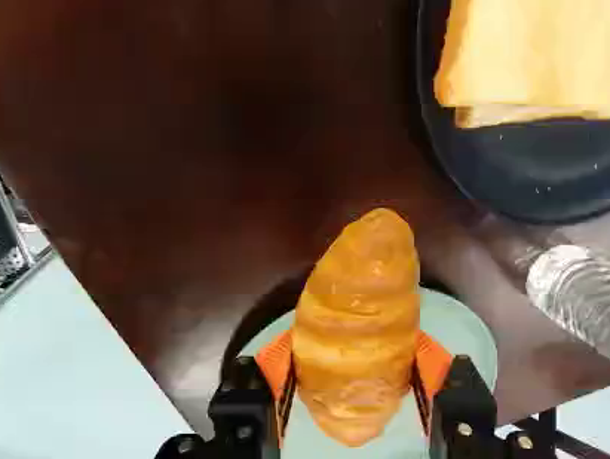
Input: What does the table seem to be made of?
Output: It looks like dark, polished wood.
Input: Depth of the surface at column 367, row 296 from the viewer (m)? Format: JSON
Output: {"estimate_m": 0.146}
Input: Estimate the depth separation of the green plate at column 465, row 336 relative to the surface at column 46, row 124. [m] Format: JSON
Output: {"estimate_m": 0.078}
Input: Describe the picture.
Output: A gripper with orange fingertips holds a croissant over a pale green plate on a dark brown table, with sliced bread on a black plate and a clear, shiny object to the right.
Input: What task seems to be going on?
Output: The gripper seems to be picking up a croissant from a plate or placing it there.
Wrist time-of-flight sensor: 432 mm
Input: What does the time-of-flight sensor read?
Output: 432 mm
